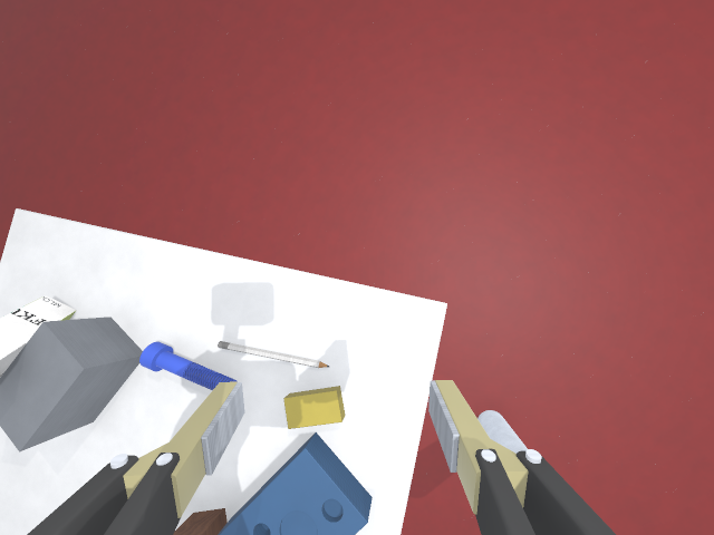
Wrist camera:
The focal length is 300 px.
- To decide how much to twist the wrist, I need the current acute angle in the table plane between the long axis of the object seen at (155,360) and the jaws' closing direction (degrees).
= 19
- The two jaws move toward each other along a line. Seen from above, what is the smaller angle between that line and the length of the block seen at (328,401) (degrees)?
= 10
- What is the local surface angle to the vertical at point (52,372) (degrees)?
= 90
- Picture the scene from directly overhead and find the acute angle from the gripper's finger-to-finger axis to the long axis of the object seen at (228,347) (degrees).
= 9
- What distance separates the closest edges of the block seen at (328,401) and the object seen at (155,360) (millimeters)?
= 62
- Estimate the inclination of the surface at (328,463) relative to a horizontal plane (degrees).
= 90
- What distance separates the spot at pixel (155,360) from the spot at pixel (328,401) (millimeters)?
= 210
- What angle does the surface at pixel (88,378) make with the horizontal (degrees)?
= 90
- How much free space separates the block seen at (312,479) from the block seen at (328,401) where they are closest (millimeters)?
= 13
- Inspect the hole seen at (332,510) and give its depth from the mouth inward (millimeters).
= 7
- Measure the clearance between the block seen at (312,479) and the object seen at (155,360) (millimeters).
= 97
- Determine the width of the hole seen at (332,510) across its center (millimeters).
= 21
